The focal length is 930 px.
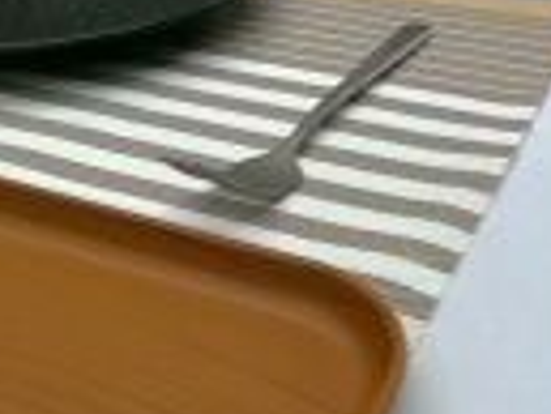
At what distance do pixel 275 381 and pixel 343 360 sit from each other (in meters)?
0.018

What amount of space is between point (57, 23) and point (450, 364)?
252 millimetres

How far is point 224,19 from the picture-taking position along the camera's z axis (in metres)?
0.426

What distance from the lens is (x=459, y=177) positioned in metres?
0.299

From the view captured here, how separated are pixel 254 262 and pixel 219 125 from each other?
0.332 feet

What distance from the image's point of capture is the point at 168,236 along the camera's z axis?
250mm

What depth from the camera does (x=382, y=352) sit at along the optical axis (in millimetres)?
214

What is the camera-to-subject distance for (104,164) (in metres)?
0.306

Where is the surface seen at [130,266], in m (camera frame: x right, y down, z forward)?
(-0.040, 0.016, 0.251)

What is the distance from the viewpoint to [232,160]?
1.017ft

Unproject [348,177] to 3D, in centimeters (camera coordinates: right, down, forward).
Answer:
(2.2, -0.9, 29.9)

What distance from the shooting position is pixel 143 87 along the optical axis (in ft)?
1.179

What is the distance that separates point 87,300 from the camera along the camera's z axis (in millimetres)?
238

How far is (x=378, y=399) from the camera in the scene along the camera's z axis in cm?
19.2

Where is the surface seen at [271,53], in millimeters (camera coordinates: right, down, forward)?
(-3, -63, 388)
